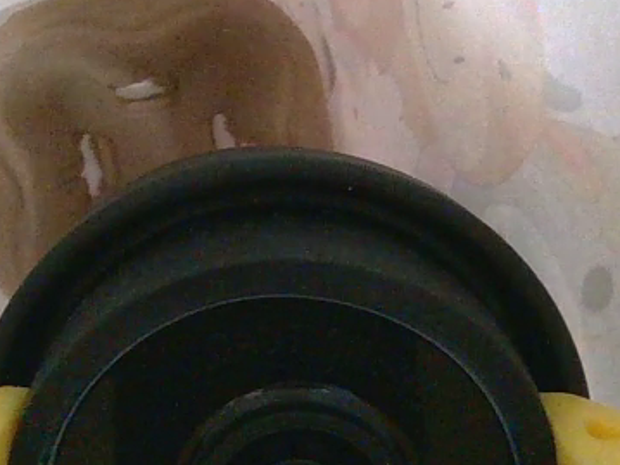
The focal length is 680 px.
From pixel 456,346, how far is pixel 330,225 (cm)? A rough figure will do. About 2 centimetres, straight-line.
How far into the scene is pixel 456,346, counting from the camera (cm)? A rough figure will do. The camera is 8 centimetres from pixel 456,346.
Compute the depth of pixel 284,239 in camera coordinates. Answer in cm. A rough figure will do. That's 8 centimetres.
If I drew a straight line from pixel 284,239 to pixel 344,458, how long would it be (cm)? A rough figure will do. approx 3 centimetres
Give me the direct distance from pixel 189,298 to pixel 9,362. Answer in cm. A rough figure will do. Estimated: 3 centimetres.
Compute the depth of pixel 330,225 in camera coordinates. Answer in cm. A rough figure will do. Estimated at 9 centimetres.
